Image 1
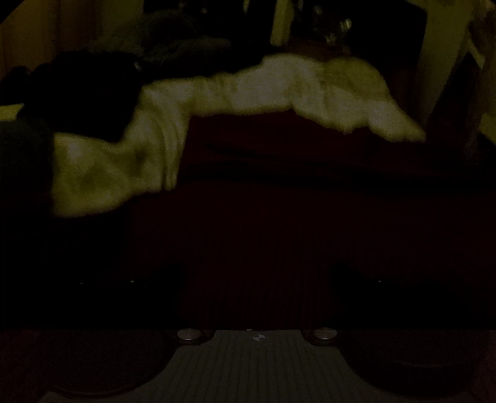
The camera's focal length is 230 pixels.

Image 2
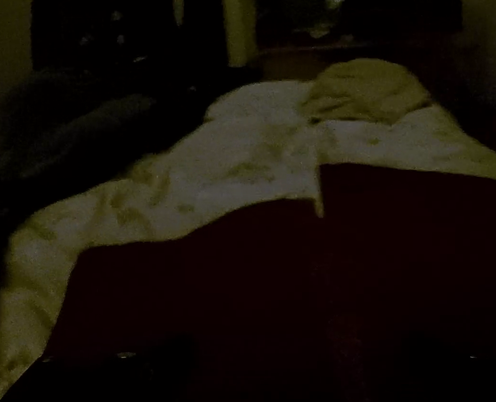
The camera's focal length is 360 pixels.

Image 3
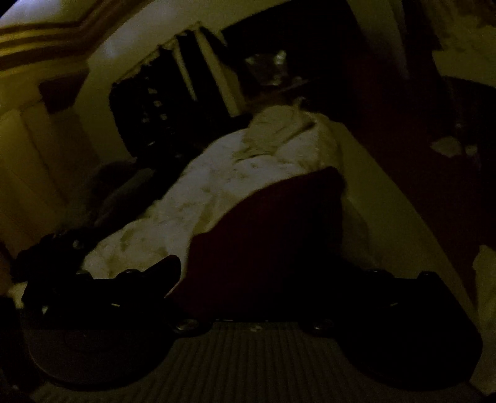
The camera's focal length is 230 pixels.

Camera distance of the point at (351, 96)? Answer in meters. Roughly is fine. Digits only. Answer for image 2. 0.67
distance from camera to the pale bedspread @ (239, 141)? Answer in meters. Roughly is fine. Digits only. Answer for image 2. 0.60
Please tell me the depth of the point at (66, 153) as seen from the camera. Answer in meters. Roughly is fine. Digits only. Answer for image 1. 0.19
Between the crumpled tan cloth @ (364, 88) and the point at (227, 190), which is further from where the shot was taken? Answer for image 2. crumpled tan cloth @ (364, 88)
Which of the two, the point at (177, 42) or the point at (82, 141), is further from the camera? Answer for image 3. point at (82, 141)
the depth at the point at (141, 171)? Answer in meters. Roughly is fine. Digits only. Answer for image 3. 0.77
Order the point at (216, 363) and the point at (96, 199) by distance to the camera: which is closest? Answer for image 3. point at (216, 363)
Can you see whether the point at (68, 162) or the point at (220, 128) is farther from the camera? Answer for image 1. point at (220, 128)
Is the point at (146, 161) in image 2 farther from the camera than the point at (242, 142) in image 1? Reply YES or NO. YES
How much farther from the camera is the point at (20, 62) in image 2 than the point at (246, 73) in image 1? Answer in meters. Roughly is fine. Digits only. 1.22
